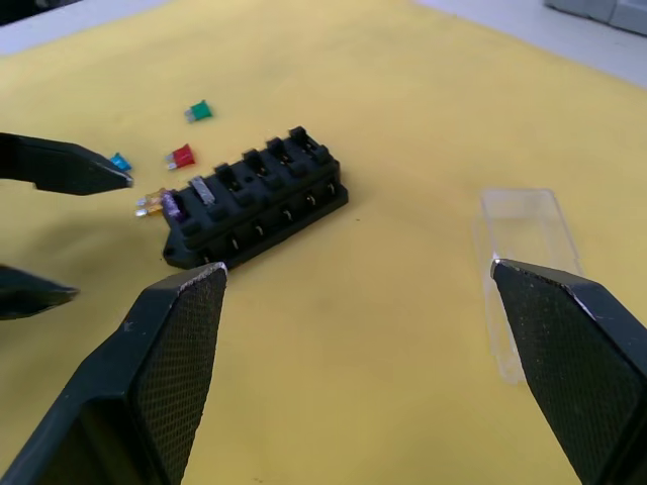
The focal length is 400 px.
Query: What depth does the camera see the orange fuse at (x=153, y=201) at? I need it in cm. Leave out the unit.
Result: 23.5
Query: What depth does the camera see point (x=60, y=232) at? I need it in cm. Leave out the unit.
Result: 22.5
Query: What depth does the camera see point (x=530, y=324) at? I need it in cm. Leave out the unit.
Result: 8.6
